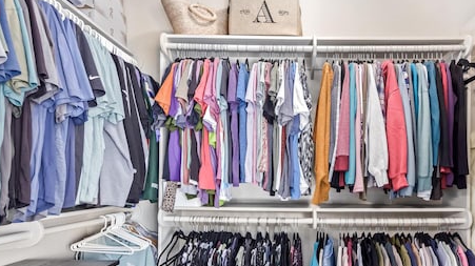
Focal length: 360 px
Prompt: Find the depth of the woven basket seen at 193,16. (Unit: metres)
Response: 1.932

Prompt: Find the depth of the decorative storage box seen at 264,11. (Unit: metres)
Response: 1.920

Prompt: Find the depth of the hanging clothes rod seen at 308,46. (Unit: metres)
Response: 1.927

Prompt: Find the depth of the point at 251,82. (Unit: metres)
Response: 1.759

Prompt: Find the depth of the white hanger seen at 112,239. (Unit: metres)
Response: 1.894

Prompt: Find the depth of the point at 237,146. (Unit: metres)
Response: 1.806

